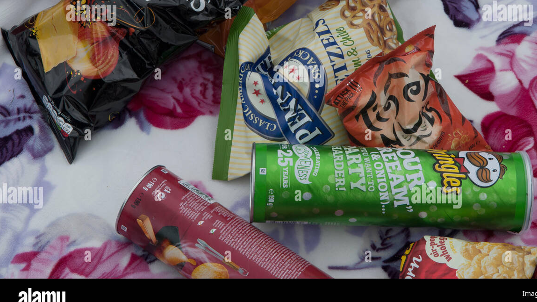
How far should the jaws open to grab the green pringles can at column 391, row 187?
about 2.7 inches

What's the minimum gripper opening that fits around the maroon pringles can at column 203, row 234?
about 2.9 inches

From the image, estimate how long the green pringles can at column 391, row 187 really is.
about 10.1 inches

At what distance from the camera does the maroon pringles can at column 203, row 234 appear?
about 30.4 inches

